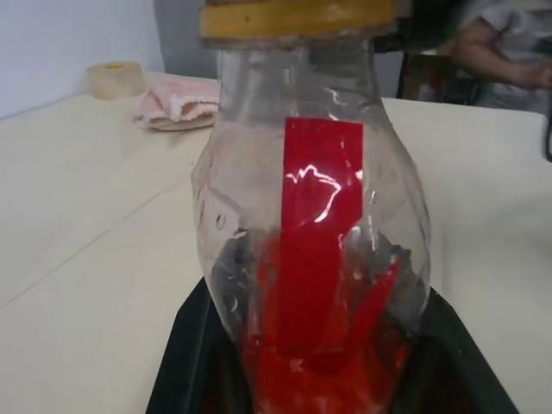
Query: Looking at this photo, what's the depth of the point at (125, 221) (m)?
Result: approximately 0.318m
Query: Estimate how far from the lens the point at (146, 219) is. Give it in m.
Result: approximately 0.320m
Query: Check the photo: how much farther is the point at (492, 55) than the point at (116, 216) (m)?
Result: approximately 0.614m
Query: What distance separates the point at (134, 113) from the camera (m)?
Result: approximately 0.555m
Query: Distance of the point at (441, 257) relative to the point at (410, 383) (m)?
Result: approximately 0.226m
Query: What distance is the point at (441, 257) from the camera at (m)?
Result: approximately 0.266m
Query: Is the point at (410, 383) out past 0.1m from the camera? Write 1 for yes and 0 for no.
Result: 0
